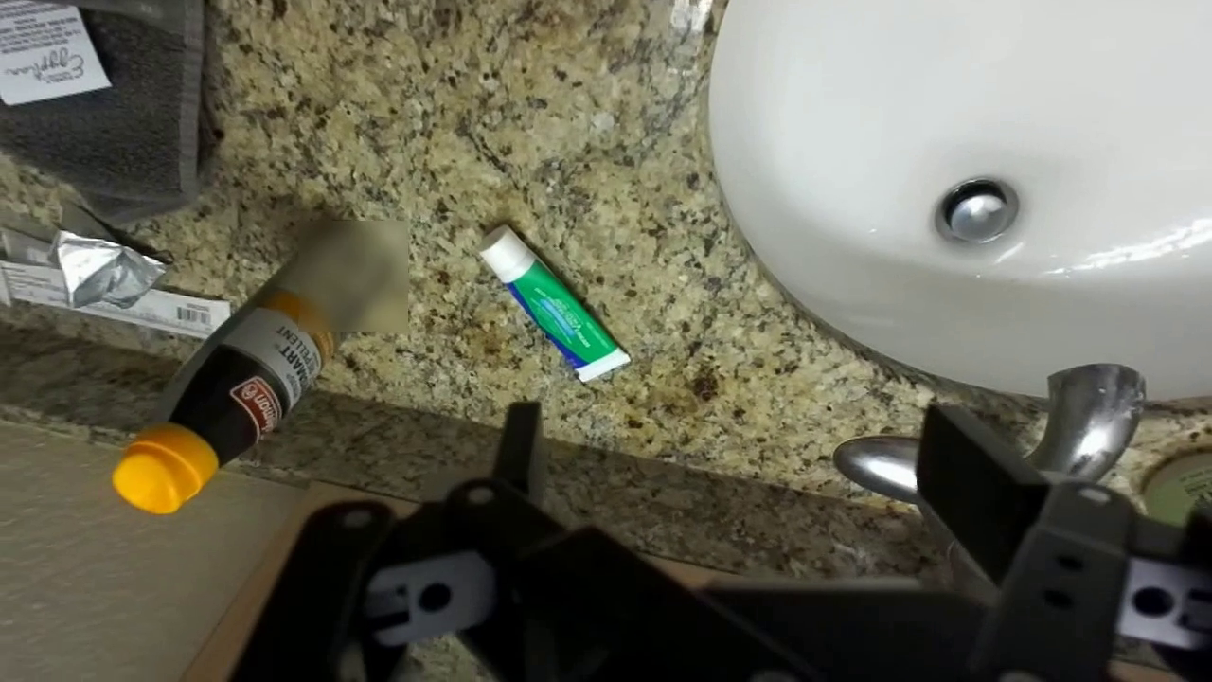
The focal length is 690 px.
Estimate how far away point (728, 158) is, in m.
0.35
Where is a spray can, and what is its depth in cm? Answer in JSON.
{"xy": [250, 372], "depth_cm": 31.1}
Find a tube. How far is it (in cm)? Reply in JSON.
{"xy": [595, 356], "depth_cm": 43.4}
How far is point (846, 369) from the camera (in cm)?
41.7
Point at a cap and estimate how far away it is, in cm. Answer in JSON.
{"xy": [166, 467], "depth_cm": 27.4}
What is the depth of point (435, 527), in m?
0.11
